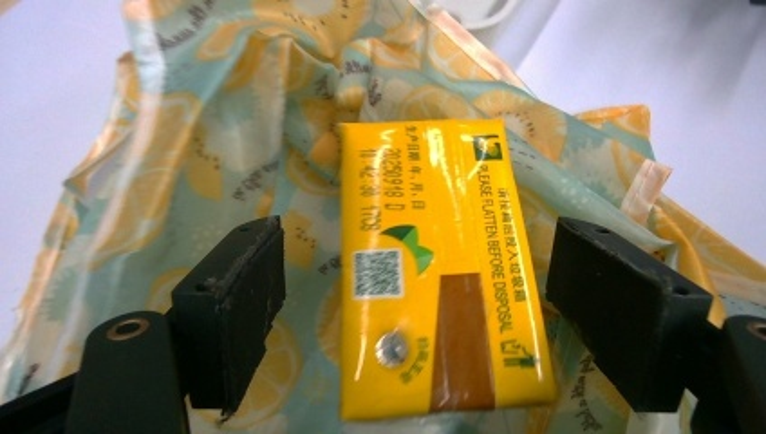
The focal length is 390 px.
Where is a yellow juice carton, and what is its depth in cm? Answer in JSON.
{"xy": [445, 344], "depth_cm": 7.4}
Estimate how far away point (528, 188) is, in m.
0.130
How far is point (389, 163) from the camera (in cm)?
8.7
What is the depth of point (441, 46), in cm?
16.7
